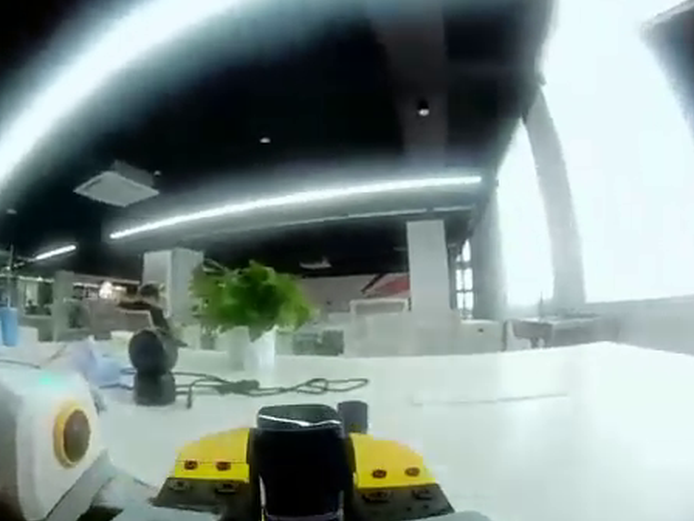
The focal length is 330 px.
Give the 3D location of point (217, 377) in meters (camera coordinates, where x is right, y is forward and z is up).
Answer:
(-0.309, 0.712, -0.283)

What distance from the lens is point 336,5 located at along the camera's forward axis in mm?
1638

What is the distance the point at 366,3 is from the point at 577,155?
5.550 ft

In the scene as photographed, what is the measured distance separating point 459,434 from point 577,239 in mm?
2197

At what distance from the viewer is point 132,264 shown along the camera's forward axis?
4.410 meters

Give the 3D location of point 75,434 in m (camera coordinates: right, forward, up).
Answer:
(-0.103, 0.079, -0.067)

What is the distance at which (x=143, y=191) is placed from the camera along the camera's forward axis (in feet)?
11.131

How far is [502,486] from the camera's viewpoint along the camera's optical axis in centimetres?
21.8

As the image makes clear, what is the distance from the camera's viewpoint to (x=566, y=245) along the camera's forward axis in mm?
2118

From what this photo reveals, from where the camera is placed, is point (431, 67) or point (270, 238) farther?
point (270, 238)

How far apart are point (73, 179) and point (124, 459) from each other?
14.066 ft

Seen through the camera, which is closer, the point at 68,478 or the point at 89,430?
the point at 68,478

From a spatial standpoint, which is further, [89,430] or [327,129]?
[327,129]

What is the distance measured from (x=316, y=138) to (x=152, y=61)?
1.805 meters

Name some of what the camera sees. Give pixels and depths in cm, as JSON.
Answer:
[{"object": "cap", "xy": [302, 476], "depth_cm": 8.6}]

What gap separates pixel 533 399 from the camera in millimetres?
469

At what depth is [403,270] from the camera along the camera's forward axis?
17.919 feet

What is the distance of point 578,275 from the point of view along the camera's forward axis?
190.8 centimetres
